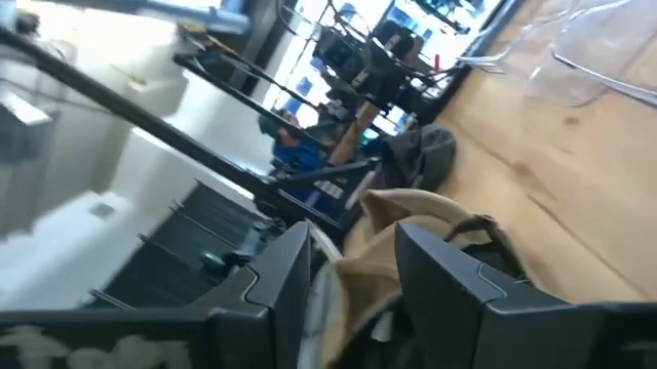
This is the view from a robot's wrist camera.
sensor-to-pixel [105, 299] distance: 2.61 metres
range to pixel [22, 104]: 2.42 metres
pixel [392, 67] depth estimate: 0.56 metres
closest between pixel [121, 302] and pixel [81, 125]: Pixel [121, 302]
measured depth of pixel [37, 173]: 2.73 metres
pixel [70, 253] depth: 2.93 metres
